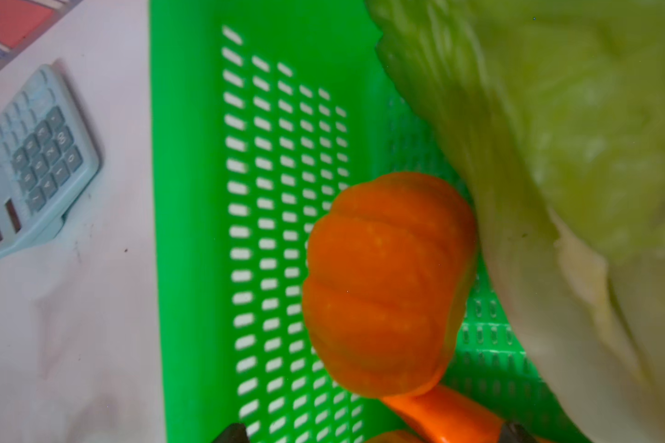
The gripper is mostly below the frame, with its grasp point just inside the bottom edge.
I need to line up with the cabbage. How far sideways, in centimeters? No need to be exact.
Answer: Right: 4 centimeters
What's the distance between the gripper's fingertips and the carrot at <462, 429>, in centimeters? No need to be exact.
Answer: About 6 centimeters
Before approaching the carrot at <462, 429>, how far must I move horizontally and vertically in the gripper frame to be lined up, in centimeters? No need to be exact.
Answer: Right: 4 centimeters, then down: 3 centimeters
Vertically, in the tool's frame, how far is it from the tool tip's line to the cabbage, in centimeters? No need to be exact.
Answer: Up: 9 centimeters
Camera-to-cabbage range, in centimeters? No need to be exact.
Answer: About 5 centimeters
